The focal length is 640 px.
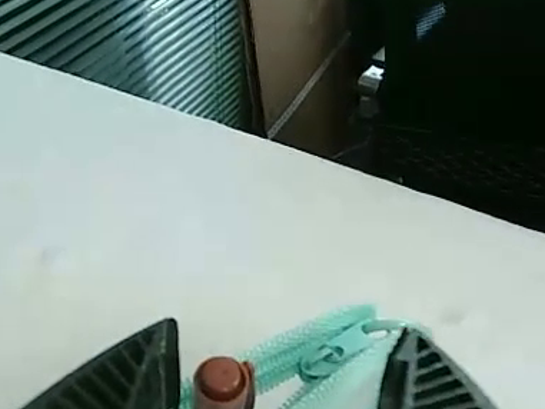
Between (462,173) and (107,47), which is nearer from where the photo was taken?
(462,173)

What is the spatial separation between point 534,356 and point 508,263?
82 mm

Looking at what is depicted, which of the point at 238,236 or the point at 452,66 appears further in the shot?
the point at 452,66

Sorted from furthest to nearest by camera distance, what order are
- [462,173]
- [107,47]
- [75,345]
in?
[107,47], [462,173], [75,345]

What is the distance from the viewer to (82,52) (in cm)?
100.7

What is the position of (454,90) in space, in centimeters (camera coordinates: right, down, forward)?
(20.4, -12.8, 76.1)

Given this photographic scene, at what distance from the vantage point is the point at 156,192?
0.545 m

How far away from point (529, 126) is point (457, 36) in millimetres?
130

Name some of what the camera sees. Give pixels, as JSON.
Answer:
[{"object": "red-brown capped pen", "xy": [221, 393]}]

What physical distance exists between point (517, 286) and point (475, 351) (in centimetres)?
7.0

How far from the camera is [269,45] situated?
1378mm

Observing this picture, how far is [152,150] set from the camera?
587mm

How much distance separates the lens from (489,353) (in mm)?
430

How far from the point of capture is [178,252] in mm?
494

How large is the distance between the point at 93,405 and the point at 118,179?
47.0cm

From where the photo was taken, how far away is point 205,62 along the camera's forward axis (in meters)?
1.310

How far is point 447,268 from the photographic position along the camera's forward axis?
0.487 metres

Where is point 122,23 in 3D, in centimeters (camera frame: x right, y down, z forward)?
(-25.0, -30.0, 107.2)
